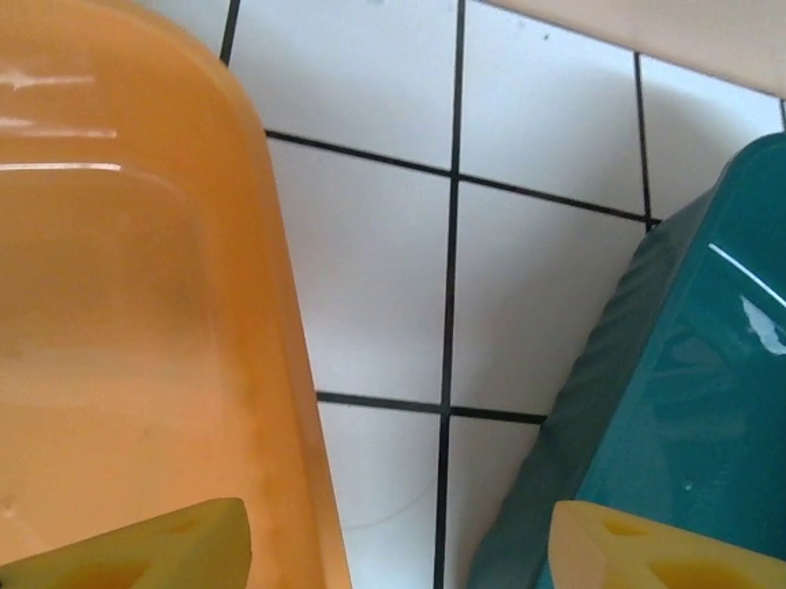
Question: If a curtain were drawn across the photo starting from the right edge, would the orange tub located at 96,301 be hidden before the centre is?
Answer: No.

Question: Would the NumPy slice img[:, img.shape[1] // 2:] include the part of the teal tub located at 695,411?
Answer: Yes.

